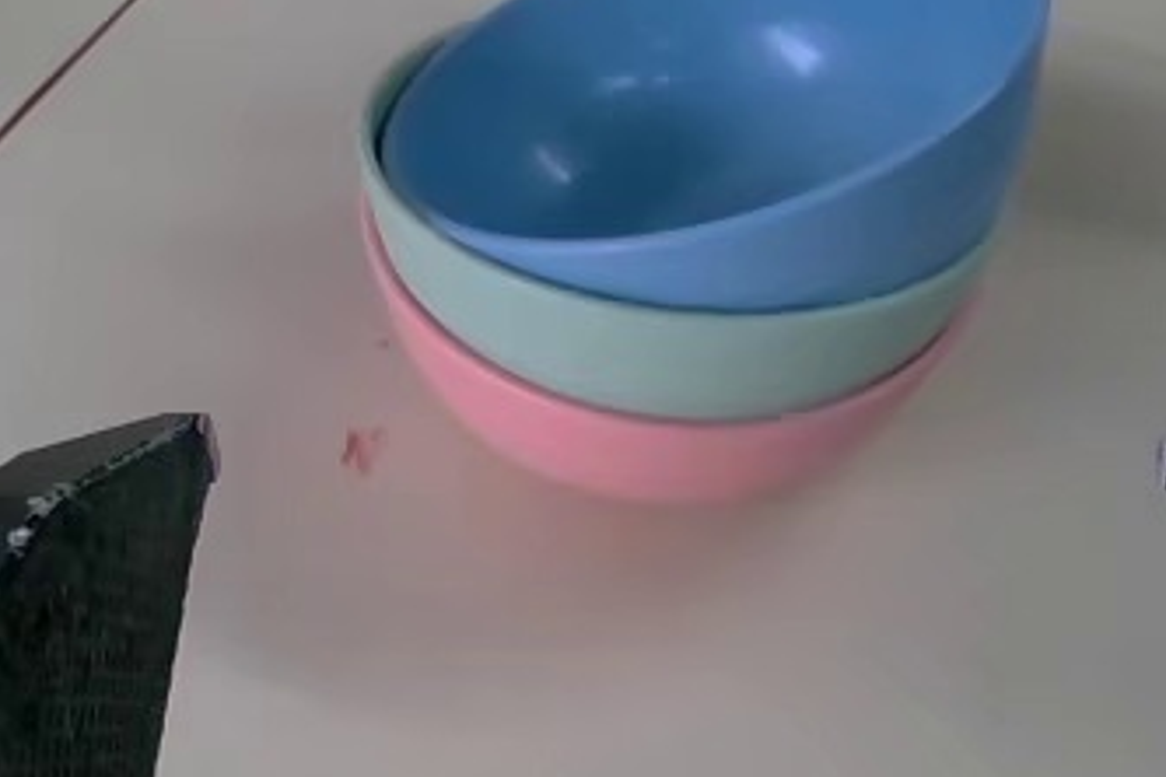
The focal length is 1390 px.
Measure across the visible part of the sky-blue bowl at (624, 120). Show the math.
True size ≈ 12.4 cm
Edges: (385, 145), (1033, 80)
Size in the image = √((1033 - 385)² + (145 - 80)²) = 651 px
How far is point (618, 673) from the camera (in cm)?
26.1
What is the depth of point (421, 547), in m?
0.278
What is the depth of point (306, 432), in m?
0.296
